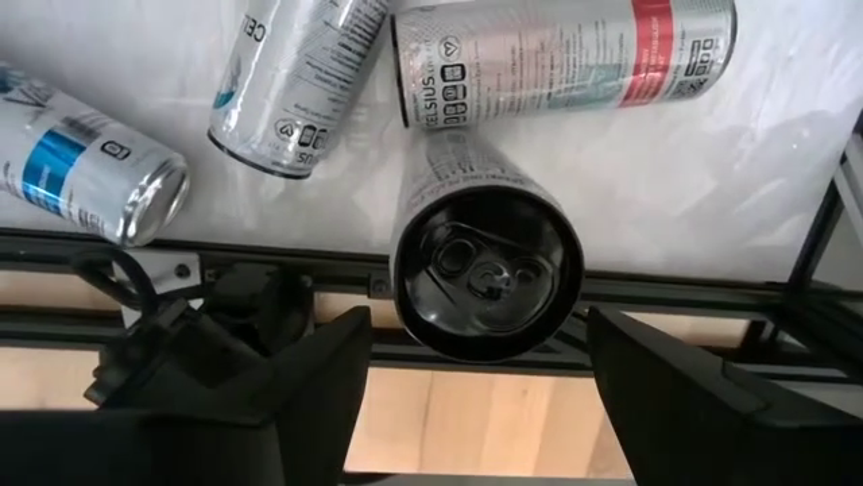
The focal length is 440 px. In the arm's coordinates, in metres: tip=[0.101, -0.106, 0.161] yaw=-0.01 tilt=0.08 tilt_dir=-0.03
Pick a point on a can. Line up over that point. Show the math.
Can: at (484, 270)
Spot straight below the gripper: (466, 293)
Error right in the image ~ 0.005 m
Error up in the image ~ 0.007 m
Image right, in the arm's axes = (cos(yaw), sin(yaw)) = (cos(-0.01), sin(-0.01)) = (1.000, -0.010)
Image up, in the arm's axes = (-sin(yaw), cos(yaw)) = (0.010, 1.000)
Move = error right * image right + error up * image up = 0.005 * (1.000, -0.010) + 0.007 * (0.010, 1.000) = (0.005, 0.007) m
New position = tip + move = (0.101, -0.106) + (0.005, 0.007) = (0.106, -0.099) m
Distance to move = sqrt(0.005**2 + 0.007**2) = 0.009 m
Lined up already (within 0.02 m)? 0.009 < 0.02, so yes
